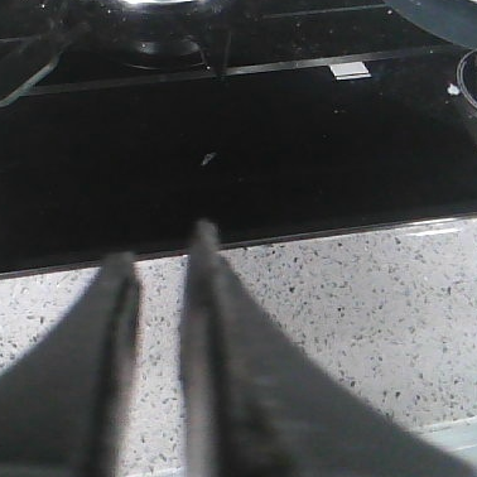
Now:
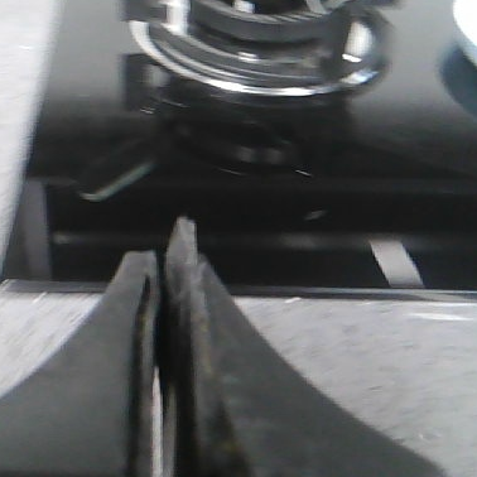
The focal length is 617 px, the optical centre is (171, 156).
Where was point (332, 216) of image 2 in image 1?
[229, 153]
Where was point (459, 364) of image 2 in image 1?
[339, 302]
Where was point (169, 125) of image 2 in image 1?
[61, 55]
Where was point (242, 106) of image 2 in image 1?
[141, 17]
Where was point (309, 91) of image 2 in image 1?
out of view
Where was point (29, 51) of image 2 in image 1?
out of view
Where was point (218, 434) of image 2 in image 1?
on the gripper
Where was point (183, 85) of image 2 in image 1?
out of view
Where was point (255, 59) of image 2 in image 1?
out of view
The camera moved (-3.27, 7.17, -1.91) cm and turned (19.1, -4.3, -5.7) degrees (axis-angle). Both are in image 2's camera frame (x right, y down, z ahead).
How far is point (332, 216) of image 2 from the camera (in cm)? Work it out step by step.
In image 1: (229, 153)
Lens distortion: small
Corrected for the turn = (229, 153) rotated by (-19.1, 4.3, 5.7) degrees = (271, 376)
Disparity in y = 376 - 216 = 160 px
Pixels from centre = 376 - 156 = 220 px
Depth = (focal length × move down - pixels from centre × move ahead) / disparity = (617 × 7.17 - 220 × (-1.91)) / 160 = (4423.89 - (-420.2)) / 160 = 4844.09 / 160 = 30.3 cm
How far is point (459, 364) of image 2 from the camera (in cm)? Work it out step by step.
In image 1: (339, 302)
Lens distortion: small
Corrected for the turn = (339, 302) rotated by (-19.1, 4.3, 5.7) degrees = (392, 578)
Disparity in y = 578 - 364 = 214 px
Pixels from centre = 578 - 156 = 422 px
Depth = (focal length × move down - pixels from centre × move ahead) / disparity = (617 × 7.17 - 422 × (-1.91)) / 214 = (4423.89 - (-806.02)) / 214 = 5229.91 / 214 = 24.4 cm
